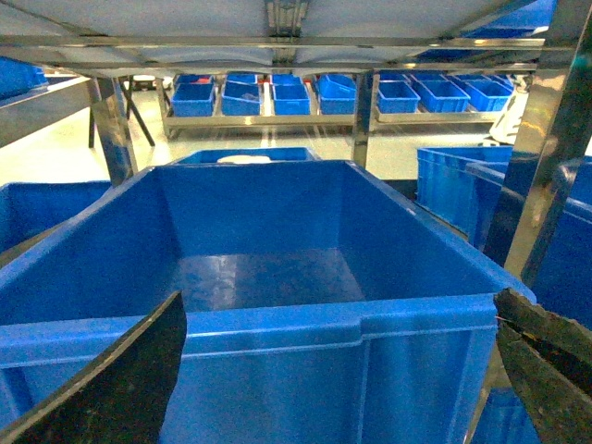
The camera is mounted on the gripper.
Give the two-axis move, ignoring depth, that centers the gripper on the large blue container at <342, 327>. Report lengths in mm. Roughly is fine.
13 mm to the right, 77 mm down.
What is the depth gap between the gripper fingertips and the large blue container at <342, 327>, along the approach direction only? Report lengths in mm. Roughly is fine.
Approx. 73 mm.
